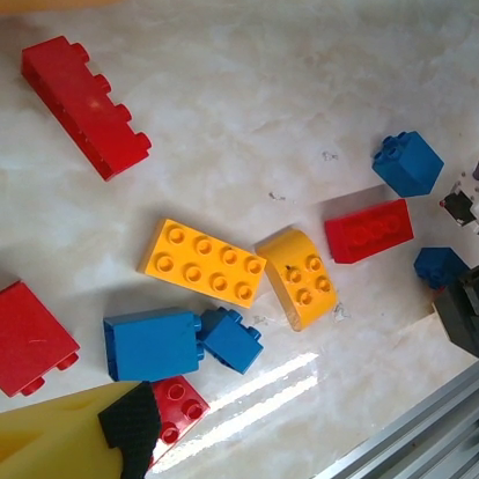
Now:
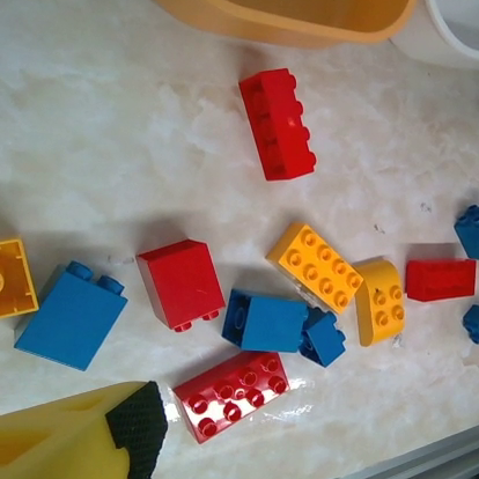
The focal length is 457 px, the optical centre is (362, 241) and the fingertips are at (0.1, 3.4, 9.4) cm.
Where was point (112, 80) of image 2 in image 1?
out of view
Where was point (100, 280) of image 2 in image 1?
out of view
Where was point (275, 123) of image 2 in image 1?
[71, 111]
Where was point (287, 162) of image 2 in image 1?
[105, 155]
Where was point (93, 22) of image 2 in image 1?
out of view
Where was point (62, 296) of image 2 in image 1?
out of view
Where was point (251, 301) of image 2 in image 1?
[115, 331]
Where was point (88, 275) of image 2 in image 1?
out of view
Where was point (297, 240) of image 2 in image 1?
[162, 240]
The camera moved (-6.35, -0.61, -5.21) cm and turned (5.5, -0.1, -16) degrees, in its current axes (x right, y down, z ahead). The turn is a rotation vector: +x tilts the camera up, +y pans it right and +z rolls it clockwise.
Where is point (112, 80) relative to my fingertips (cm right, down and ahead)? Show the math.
In image 1: out of view, so can't triangulate
Estimated depth ≈ 24.0 cm
Right of the camera ≈ -13.3 cm
Down from the camera ≈ -8.6 cm
Offset = (right, down, depth) − fingertips = (-13.3, -8.6, 24.0) − (0.1, 3.4, 9.4) = (-13.4, -12.0, 14.6) cm
Between the fingers? no
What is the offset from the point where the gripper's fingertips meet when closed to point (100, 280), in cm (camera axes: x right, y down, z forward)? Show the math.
In image 1: out of view, so can't triangulate
Estimated depth ≈ 23.1 cm
Right of the camera ≈ -13.4 cm
Down from the camera ≈ 2.0 cm
Offset = (right, down, depth) − fingertips = (-13.4, 2.0, 23.1) − (0.1, 3.4, 9.4) = (-13.5, -1.4, 13.7) cm
Between the fingers? no
